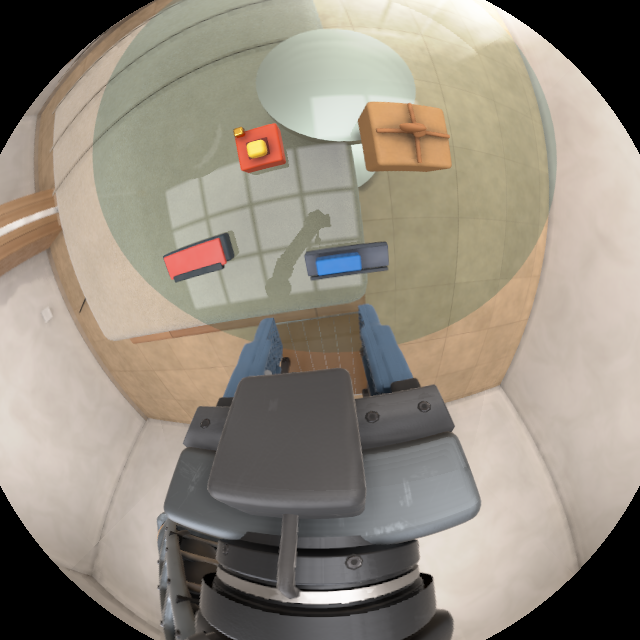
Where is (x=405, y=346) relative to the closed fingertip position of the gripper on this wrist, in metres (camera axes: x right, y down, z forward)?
(0.642, 0.193, 1.377)

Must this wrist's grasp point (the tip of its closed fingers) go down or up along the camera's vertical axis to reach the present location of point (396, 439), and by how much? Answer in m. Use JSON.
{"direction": "down", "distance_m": 0.030}

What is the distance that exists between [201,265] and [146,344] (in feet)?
5.800

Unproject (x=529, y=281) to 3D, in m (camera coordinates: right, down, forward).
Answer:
(1.795, -0.330, 1.222)

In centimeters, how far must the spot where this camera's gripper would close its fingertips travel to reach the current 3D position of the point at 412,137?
34.0

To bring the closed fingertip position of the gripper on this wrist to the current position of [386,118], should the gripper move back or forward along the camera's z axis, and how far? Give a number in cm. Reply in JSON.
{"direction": "forward", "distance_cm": 6.4}

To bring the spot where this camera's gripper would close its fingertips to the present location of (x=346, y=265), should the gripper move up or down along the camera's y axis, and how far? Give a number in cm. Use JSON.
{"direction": "up", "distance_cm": 11.3}

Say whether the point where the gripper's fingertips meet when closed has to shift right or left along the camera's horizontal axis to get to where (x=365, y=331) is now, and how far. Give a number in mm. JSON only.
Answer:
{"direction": "right", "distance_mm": 27}

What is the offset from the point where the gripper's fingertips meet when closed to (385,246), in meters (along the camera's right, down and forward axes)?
(0.140, -0.161, 0.269)

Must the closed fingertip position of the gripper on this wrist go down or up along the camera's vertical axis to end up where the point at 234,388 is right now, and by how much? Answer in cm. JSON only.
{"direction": "down", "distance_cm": 2.8}

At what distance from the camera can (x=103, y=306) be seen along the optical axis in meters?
0.765

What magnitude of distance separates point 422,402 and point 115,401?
3357mm

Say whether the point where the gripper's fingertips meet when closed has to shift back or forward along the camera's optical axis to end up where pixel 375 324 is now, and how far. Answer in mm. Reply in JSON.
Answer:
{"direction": "back", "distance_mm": 34}

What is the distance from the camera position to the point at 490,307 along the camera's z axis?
53.49 inches

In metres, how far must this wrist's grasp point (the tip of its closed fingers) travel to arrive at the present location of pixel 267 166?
0.352

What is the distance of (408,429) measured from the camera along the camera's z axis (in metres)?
0.056

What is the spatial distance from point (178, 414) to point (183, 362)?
3.521 ft

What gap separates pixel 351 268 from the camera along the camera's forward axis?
42.1 centimetres

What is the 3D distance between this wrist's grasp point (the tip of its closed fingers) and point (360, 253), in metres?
0.325

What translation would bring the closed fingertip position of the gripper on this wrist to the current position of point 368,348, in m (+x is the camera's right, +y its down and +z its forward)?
(0.026, 0.009, -0.049)
